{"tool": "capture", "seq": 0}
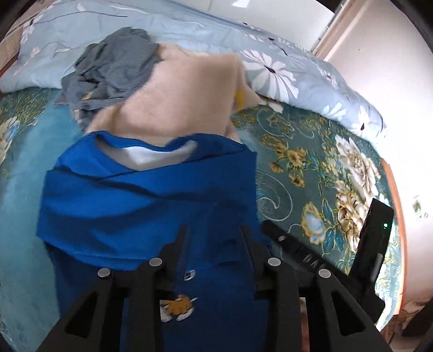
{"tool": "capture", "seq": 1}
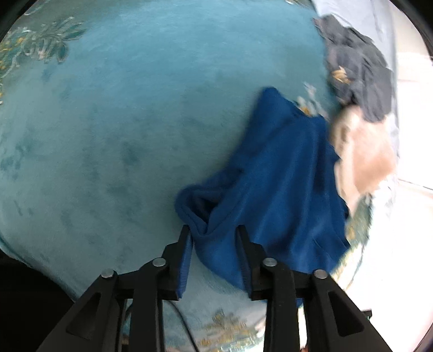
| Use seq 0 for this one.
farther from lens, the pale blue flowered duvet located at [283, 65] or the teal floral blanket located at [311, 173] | the pale blue flowered duvet |
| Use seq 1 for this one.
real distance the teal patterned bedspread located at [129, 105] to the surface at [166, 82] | 4.8 cm |
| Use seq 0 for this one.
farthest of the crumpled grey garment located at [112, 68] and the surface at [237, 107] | the surface at [237, 107] |
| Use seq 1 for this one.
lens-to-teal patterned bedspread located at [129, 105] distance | 15.4 cm |
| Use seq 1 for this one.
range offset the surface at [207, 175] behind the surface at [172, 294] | 14.4 cm |
